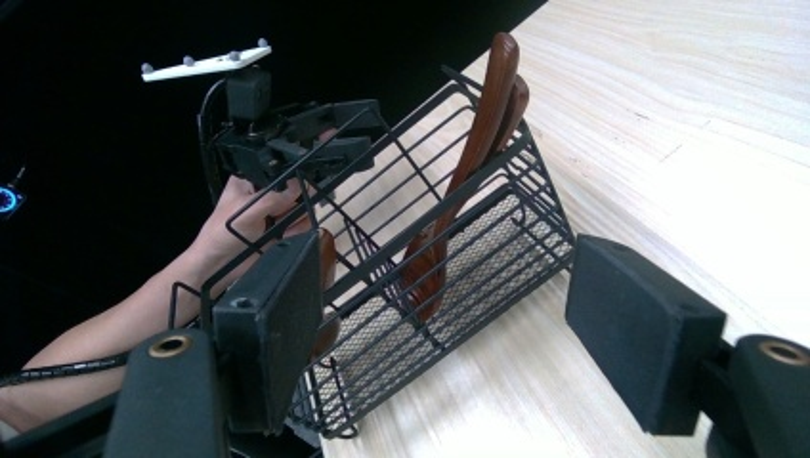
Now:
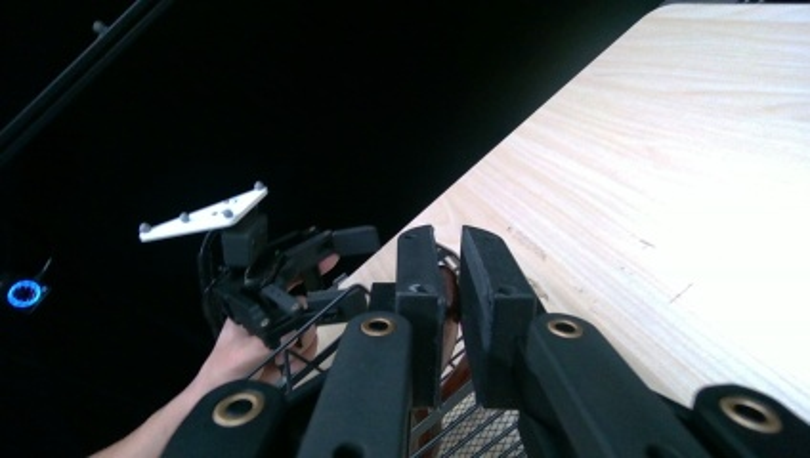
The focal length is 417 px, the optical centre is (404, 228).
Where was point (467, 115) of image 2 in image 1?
[461, 41]
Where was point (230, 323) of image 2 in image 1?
[233, 180]
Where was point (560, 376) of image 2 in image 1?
on the gripper
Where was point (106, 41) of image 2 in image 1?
out of view
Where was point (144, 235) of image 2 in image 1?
[147, 76]
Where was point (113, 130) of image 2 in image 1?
[89, 25]
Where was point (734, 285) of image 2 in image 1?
[720, 143]
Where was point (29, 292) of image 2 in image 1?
[4, 199]
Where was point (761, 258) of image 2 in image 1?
[747, 119]
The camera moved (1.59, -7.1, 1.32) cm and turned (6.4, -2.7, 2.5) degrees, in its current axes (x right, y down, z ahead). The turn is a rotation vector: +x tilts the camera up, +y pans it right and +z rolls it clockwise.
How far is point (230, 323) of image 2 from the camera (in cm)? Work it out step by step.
In image 1: (233, 180)
Lens distortion: small
Without the rotation = (233, 180) rotated by (-6.4, 2.7, -2.5) degrees = (256, 234)
Parallax in y = 234 - 323 = -89 px
Pixels from centre = 234 - 228 = 6 px
Depth = (focal length × move down - pixels from centre × move ahead) / parallax = (417 × (-7.1) - 6 × 1.32) / (-89) = (-2960.7 - 7.92) / (-89) = -2968.62 / (-89) = 33.4 cm
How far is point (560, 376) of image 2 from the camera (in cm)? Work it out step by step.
In image 1: it moves with the camera, so can't triangulate
Estimated depth ≈ 5.8 cm
